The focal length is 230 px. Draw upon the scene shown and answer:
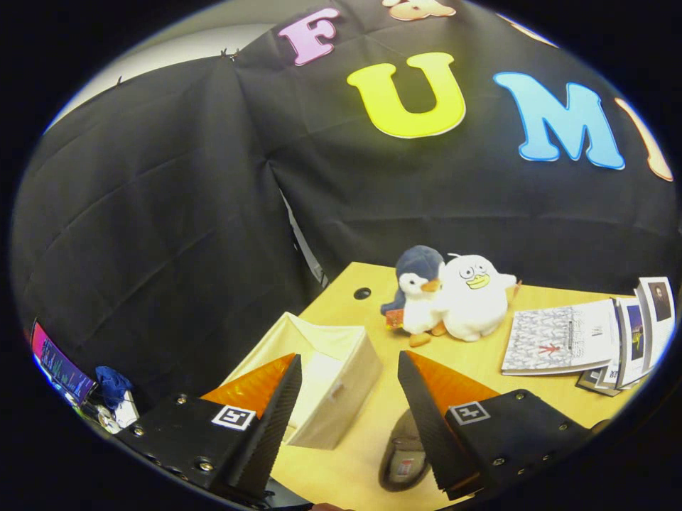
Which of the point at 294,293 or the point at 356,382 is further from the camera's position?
the point at 294,293

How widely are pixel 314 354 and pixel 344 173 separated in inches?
25.74

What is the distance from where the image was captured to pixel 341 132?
66.8cm

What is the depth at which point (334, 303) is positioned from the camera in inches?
28.33

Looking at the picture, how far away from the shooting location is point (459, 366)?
0.382 m

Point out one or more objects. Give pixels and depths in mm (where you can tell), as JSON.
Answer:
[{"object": "lit screen", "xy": [62, 365]}, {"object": "grey slipper-like shoe", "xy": [403, 455]}, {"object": "light wooden tabletop", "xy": [490, 358], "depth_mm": 361}, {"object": "white round duck-like toy", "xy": [473, 294], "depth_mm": 384}, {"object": "cream fabric storage box", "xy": [331, 379]}]

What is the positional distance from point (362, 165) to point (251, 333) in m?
0.926

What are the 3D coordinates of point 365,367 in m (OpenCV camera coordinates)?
(0.042, 0.227, 0.368)

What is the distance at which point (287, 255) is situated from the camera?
1058mm

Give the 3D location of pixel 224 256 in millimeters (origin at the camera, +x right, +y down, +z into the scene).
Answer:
(-471, 1, 860)

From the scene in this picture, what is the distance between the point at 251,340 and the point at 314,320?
50.0 cm

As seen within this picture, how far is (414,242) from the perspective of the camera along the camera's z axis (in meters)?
0.763

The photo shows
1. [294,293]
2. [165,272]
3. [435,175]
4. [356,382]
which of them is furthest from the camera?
[294,293]

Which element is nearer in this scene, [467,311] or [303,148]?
[467,311]

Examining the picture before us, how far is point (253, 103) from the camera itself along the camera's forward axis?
2.429 feet

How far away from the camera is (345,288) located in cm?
77.2

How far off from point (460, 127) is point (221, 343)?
4.099ft

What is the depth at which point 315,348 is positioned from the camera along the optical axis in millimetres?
505
